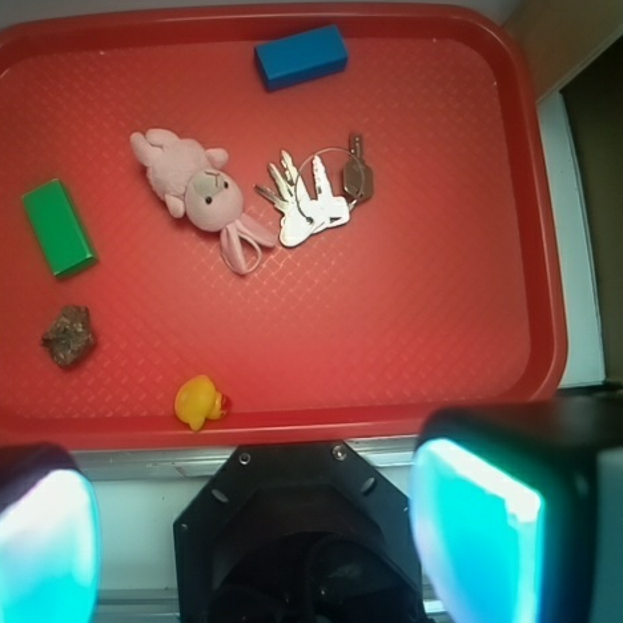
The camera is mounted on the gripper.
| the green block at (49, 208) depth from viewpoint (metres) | 0.29 |
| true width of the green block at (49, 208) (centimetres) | 3 |
